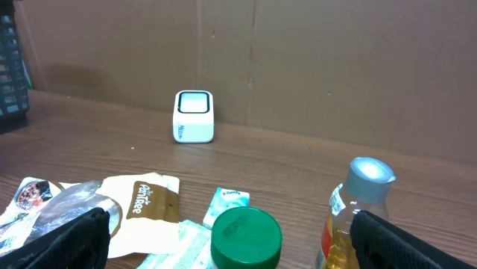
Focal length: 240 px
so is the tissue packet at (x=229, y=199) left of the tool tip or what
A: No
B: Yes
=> B
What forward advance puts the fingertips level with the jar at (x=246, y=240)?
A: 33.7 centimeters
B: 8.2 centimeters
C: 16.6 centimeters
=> B
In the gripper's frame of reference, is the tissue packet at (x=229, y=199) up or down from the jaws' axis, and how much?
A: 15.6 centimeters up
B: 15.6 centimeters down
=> B
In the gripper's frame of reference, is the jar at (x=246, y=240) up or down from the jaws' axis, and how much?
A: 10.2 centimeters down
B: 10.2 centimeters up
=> A
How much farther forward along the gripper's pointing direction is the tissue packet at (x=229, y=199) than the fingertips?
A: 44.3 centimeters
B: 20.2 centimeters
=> B
